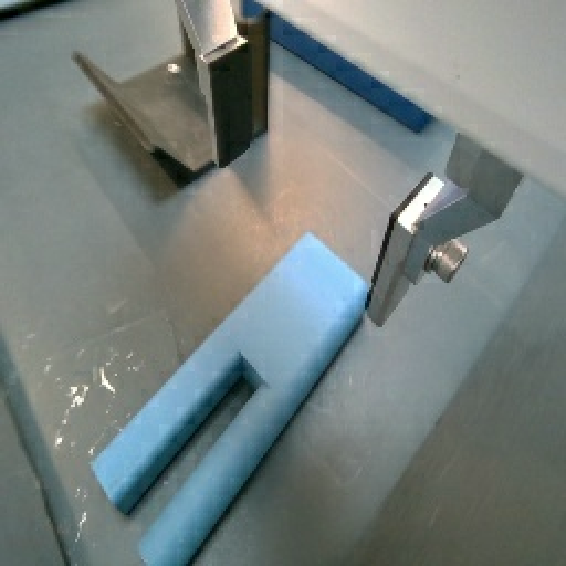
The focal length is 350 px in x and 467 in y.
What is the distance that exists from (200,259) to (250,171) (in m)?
0.076

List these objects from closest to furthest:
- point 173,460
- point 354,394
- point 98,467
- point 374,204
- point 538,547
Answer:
point 538,547
point 98,467
point 173,460
point 354,394
point 374,204

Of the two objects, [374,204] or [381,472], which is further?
[374,204]

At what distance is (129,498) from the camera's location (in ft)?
0.497

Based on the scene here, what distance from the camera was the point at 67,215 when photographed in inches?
9.55

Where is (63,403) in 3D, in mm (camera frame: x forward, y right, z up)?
(181, -113, -47)

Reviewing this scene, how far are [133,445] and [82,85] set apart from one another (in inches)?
11.00

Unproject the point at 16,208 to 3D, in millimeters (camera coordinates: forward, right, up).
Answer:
(243, -184, 41)

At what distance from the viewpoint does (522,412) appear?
155 millimetres

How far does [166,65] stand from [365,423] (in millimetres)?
297

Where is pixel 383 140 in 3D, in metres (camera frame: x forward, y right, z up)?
(0.300, 0.093, 0.095)

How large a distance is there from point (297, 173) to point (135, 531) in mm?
208

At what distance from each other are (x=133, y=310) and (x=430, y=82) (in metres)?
0.189

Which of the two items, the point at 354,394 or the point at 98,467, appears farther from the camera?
the point at 354,394

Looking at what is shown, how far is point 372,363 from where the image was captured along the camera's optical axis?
0.201 metres

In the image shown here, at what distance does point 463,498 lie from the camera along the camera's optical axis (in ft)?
0.459

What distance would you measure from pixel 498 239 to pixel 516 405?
0.125 m

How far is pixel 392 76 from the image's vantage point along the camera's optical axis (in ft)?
0.228

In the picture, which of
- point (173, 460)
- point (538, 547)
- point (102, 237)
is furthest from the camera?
point (102, 237)

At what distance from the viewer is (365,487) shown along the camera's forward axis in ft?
0.554

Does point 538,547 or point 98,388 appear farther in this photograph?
point 98,388

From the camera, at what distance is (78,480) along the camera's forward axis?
16.4 cm

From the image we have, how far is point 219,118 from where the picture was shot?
15.1 centimetres
